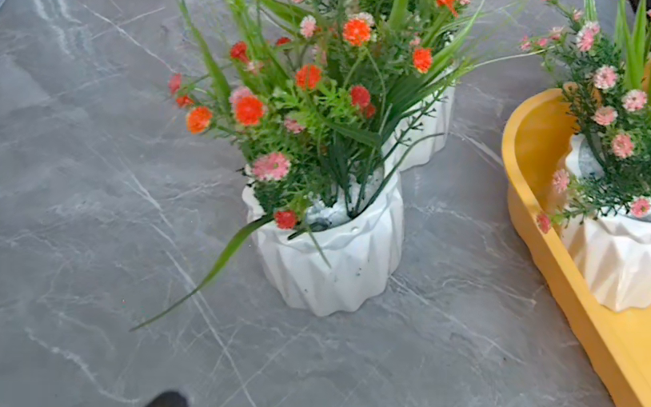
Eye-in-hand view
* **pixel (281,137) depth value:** 0.223 m
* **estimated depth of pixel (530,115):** 0.320 m
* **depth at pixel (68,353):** 0.362 m
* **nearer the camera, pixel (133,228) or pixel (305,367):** pixel (305,367)
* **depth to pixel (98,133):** 0.447 m
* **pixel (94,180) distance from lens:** 0.424 m
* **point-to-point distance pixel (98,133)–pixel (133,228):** 0.090 m
